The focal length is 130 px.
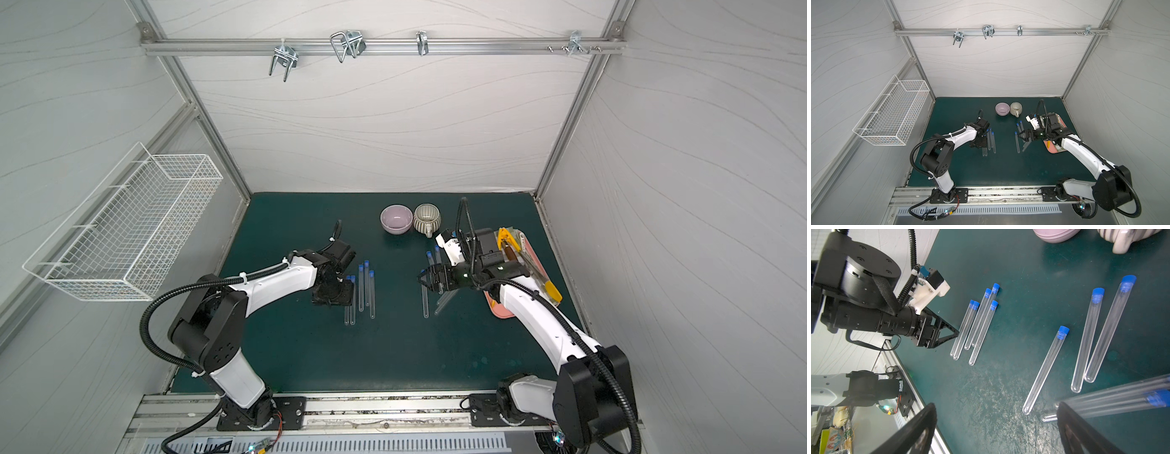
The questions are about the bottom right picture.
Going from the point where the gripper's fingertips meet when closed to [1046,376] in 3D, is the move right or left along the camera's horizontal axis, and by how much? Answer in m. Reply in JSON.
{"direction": "right", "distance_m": 0.095}

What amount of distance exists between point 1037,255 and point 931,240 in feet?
1.87

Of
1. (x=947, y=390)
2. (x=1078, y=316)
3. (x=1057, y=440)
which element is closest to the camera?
(x=1057, y=440)

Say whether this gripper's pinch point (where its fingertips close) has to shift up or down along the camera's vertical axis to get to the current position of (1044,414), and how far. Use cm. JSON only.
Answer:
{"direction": "down", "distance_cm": 7.2}

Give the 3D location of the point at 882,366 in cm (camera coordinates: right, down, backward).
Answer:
(-52.1, 12.1, -58.3)

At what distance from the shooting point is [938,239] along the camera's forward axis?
23.72 inches

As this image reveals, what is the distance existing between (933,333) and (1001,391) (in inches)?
7.40

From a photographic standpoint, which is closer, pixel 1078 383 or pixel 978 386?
pixel 1078 383

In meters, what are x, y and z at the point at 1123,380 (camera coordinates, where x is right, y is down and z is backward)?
(0.184, 0.057, -0.180)

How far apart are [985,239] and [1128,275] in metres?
0.39

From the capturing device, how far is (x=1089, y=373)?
0.20 m

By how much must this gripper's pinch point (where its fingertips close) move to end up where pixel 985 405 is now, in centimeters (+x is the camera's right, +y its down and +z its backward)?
(-2.0, 8.7, -18.3)

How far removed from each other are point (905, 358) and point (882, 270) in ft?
1.37

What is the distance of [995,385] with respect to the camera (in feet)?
0.91

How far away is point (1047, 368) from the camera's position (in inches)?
9.13

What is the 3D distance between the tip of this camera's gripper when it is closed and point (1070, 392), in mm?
171

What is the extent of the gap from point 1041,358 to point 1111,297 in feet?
0.48

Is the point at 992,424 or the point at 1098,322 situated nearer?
the point at 1098,322

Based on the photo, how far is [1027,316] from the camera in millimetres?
277

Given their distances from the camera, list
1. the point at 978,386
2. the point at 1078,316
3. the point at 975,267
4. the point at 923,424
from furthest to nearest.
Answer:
the point at 975,267 → the point at 978,386 → the point at 1078,316 → the point at 923,424

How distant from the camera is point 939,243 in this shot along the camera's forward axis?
584 mm

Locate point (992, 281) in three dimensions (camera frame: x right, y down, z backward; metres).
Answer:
(-0.007, -0.149, -0.354)

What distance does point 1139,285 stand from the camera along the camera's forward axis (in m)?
0.19

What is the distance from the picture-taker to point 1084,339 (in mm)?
214

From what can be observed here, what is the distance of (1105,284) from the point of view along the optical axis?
0.712 ft

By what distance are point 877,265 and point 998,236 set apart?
1.096 feet

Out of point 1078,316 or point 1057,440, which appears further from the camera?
point 1078,316
